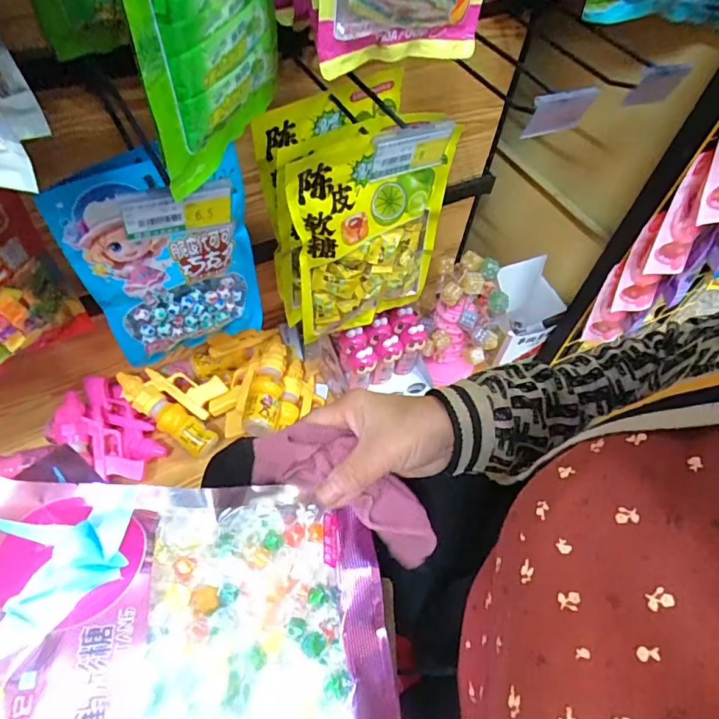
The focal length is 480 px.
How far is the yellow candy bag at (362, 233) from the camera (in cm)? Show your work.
Opposite edges: (366, 134), (366, 325)
Physical size ~ 22.8 cm
Size in the image = 325 - 134 = 191 px
Depth = focal length * physical size / size in the image = 480 * 22.8 / 191 = 57.3 cm
